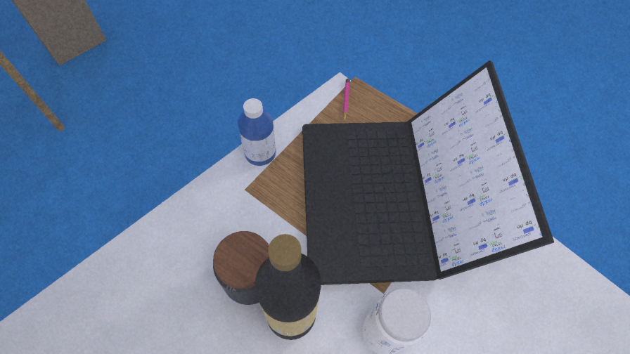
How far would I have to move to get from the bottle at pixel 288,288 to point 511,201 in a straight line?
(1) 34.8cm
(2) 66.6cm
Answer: 1
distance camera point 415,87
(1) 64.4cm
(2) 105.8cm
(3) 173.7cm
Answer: 3
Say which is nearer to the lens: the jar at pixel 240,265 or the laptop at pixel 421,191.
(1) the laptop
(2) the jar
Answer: 2
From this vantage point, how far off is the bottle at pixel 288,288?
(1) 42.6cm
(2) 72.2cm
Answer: 1
